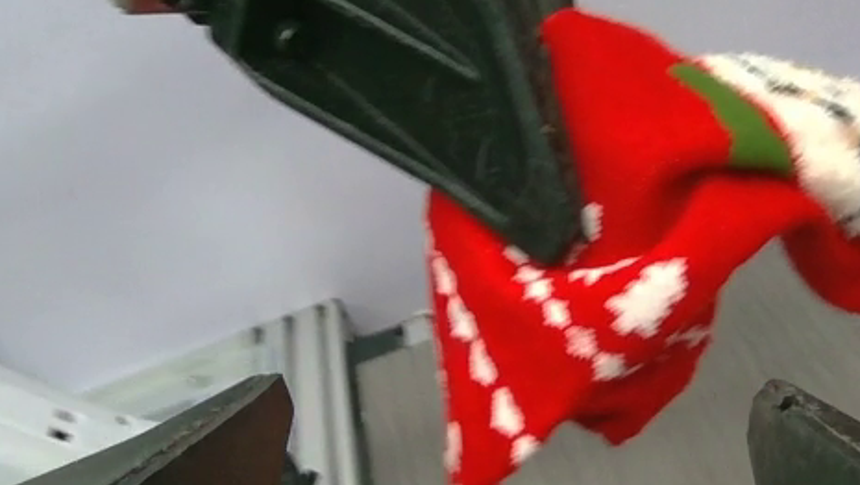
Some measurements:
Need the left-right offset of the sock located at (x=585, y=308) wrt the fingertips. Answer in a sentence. To line the gripper up with the sock located at (x=585, y=308), it needs to move 0.5 inches to the right.
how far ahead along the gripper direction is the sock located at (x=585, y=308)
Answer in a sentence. Counting only the direction the gripper points, the sock located at (x=585, y=308) is ahead of the jaw tips by 0.3 inches.
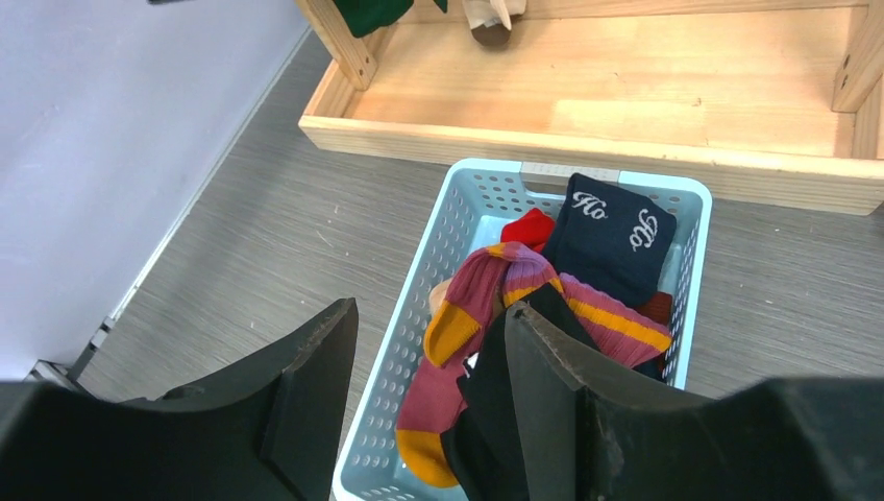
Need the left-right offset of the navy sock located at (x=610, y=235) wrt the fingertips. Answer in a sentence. To line the gripper up with the navy sock located at (x=610, y=235), it needs to move 5.1 inches to the right.
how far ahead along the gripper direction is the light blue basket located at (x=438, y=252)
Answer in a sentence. Counting only the direction the gripper points, the light blue basket is ahead of the jaw tips by 7.1 inches.
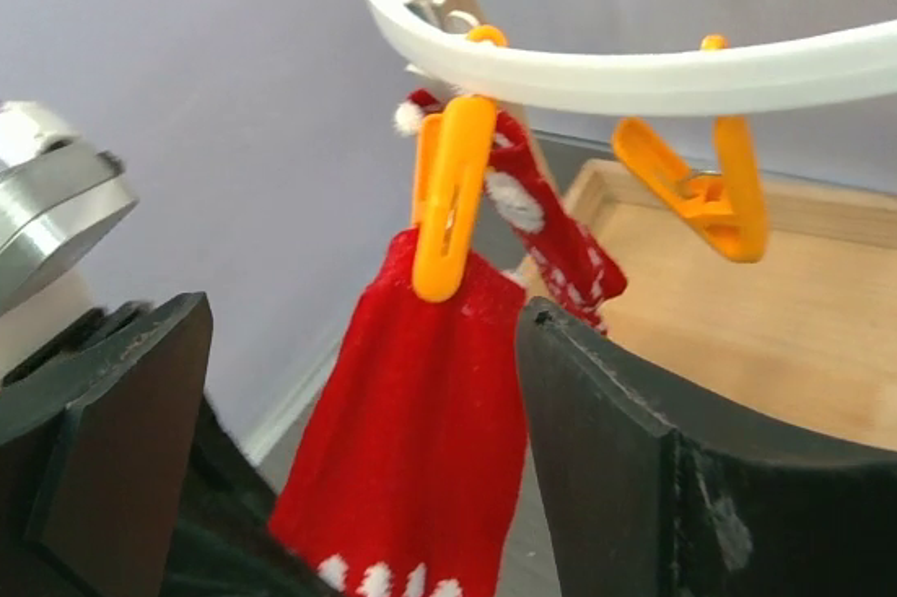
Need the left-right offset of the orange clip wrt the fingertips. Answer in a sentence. To line the gripper up with the orange clip, it needs to move 1.0 inches to the right.
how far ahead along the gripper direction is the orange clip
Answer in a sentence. Counting only the direction the gripper points, the orange clip is ahead of the jaw tips by 2.0 inches.
